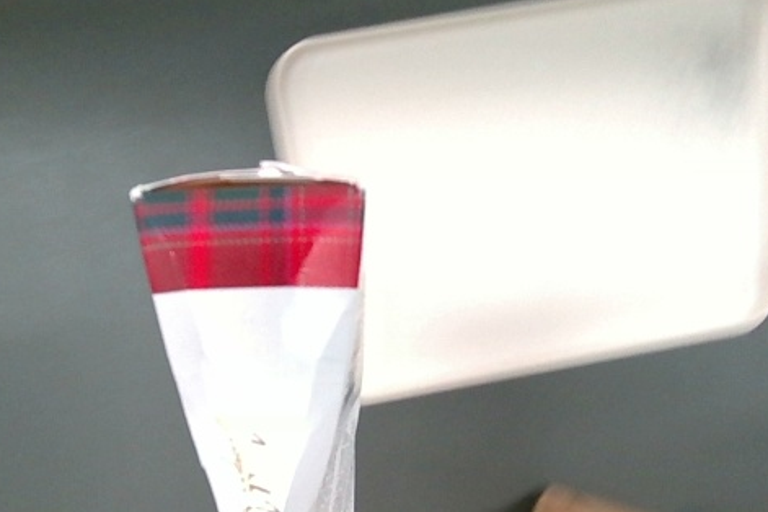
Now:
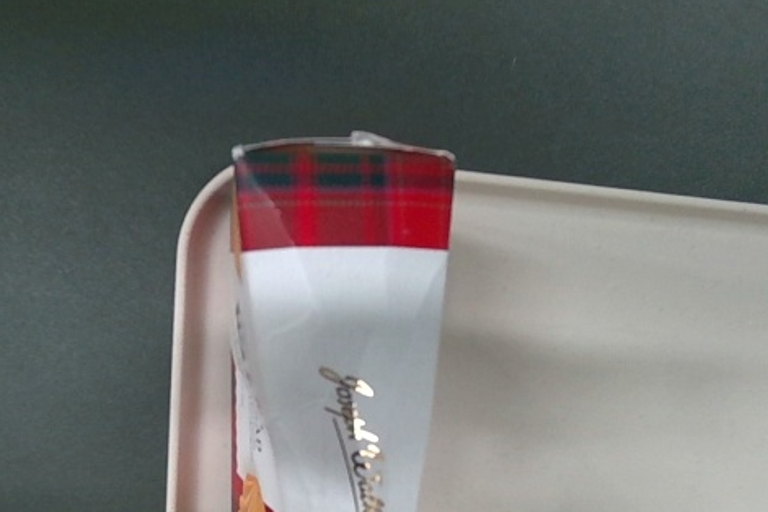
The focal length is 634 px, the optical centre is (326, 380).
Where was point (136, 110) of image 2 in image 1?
[235, 36]
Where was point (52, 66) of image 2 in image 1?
[195, 26]
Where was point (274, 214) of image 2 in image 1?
moved
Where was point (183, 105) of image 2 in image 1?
[256, 27]
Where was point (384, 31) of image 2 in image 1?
out of view
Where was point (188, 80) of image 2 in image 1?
[255, 15]
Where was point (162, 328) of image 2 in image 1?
[272, 139]
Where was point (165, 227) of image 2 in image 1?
[262, 89]
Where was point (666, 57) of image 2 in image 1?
out of view
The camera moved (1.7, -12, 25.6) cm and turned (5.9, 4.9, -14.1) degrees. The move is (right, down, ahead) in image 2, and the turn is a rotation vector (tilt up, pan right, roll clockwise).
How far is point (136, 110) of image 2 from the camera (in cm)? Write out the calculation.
Same point in image 1: (235, 36)
Lens distortion: small
Without the rotation = (235, 36) rotated by (-5.9, -4.9, 14.1) degrees = (261, 95)
Shift in x = 261 - 136 = 125 px
Pixels from centre = 261 - 326 = -65 px
Depth = (focal length * move right - pixels from centre * move ahead) / shift = (634 * 1.7 - (-65) * 25.6) / 125 = (1077.8 - (-1664)) / 125 = 2741.8 / 125 = 21.9 cm
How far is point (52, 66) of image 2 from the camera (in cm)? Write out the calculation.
Same point in image 1: (195, 26)
Lens distortion: small
Without the rotation = (195, 26) rotated by (-5.9, -4.9, 14.1) degrees = (226, 76)
Shift in x = 226 - 52 = 174 px
Pixels from centre = 226 - 326 = -100 px
Depth = (focal length * move right - pixels from centre * move ahead) / shift = (634 * 1.7 - (-100) * 25.6) / 174 = (1077.8 - (-2560)) / 174 = 3637.8 / 174 = 20.9 cm
